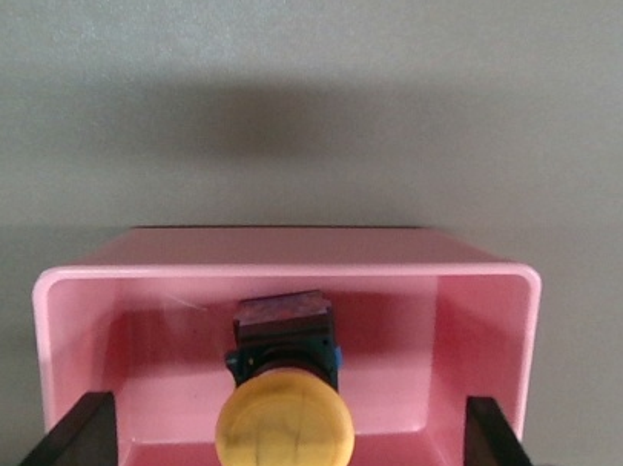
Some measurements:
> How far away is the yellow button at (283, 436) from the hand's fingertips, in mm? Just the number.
8
